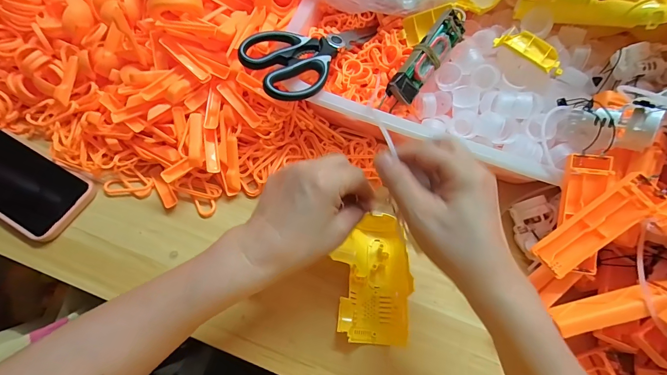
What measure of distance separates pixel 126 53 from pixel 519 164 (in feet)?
1.475

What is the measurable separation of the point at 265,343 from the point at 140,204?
21.1 centimetres

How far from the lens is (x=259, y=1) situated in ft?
1.253

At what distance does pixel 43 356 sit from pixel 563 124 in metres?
0.475

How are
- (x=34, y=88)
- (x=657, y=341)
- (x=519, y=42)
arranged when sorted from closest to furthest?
(x=657, y=341) < (x=519, y=42) < (x=34, y=88)

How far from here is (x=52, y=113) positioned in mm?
394

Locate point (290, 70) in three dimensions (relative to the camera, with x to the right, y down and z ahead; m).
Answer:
(-0.043, -0.119, 0.336)

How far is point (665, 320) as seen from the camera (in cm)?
27.0

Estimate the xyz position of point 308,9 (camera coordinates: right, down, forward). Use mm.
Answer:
(-29, -211, 396)

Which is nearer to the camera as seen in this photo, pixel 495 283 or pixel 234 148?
pixel 495 283

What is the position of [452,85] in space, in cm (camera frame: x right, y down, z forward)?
(13.2, -11.3, 36.8)

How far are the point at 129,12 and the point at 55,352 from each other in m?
0.358

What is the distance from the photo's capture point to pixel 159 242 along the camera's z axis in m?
0.368

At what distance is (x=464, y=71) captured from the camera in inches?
14.55

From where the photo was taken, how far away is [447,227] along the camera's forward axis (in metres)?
0.217

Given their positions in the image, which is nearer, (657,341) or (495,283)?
(495,283)

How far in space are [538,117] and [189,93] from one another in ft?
1.250

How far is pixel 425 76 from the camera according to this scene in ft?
1.169

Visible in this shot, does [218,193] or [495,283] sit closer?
[495,283]

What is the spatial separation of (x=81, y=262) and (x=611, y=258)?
1.819 feet

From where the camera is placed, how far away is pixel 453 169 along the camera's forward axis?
0.229 metres

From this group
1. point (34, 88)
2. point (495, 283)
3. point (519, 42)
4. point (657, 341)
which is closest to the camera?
point (495, 283)

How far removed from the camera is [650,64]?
13.43 inches
